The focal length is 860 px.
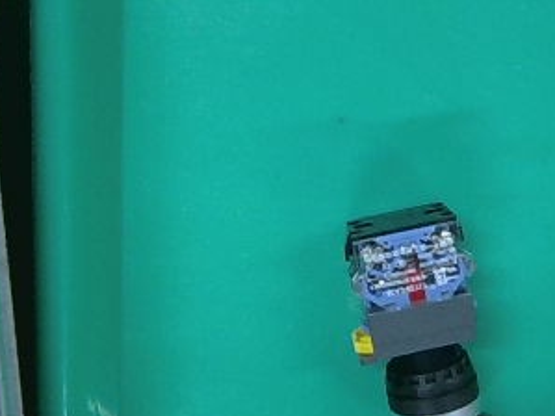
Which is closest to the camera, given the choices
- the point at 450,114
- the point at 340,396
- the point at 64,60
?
the point at 64,60

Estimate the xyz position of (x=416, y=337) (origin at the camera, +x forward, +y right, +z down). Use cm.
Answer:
(26.0, 4.2, 3.9)

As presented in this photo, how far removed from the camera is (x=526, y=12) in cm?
26.4

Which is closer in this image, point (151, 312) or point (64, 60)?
point (64, 60)

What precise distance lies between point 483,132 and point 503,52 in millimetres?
26

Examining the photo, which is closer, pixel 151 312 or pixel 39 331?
pixel 39 331

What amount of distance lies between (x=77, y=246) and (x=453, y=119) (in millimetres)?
123

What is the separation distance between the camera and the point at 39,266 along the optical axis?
266 mm

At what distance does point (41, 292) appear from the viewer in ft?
0.876

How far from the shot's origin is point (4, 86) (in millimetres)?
272

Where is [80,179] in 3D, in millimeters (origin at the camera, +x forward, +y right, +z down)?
(266, -59, -9)

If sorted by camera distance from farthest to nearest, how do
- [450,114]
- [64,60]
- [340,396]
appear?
[340,396]
[450,114]
[64,60]

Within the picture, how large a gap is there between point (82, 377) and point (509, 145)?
0.155m

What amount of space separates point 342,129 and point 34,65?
94 mm

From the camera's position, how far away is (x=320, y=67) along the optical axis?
0.272 m

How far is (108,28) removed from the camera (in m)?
0.268

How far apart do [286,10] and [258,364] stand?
0.386 feet

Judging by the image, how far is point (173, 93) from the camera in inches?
10.88

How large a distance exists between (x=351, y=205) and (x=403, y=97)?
39 millimetres

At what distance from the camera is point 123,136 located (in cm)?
28.0

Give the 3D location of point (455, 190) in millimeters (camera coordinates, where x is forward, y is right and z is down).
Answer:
(279, 58, -6)

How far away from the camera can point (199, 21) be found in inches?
10.67

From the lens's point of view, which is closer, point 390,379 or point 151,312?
point 390,379
